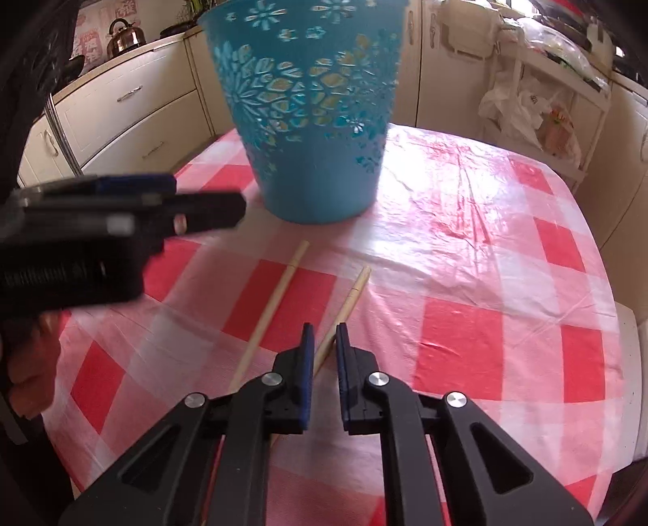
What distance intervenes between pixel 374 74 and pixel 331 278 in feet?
0.403

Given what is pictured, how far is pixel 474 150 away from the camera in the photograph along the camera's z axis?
24.4cm

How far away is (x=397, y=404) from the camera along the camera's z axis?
2.61 inches

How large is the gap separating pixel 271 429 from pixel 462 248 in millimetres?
163

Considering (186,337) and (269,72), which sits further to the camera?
(186,337)

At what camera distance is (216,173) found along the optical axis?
0.243 m

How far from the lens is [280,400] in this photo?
0.074m

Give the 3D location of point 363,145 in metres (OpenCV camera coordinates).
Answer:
(0.023, -0.076, 0.136)

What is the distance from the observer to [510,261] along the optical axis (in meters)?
0.149

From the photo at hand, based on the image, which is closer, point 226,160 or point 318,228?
point 318,228

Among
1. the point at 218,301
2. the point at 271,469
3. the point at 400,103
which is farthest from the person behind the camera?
the point at 400,103

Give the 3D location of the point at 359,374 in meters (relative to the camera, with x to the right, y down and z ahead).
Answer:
(0.013, 0.039, 0.087)

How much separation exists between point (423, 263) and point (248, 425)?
13.8cm

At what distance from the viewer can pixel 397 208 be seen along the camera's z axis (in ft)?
0.619

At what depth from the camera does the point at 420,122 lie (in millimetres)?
792

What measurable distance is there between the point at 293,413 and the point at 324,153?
0.423 ft

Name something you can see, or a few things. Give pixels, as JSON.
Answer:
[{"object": "kettle", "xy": [126, 38]}]

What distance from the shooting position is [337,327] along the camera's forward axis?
0.394ft
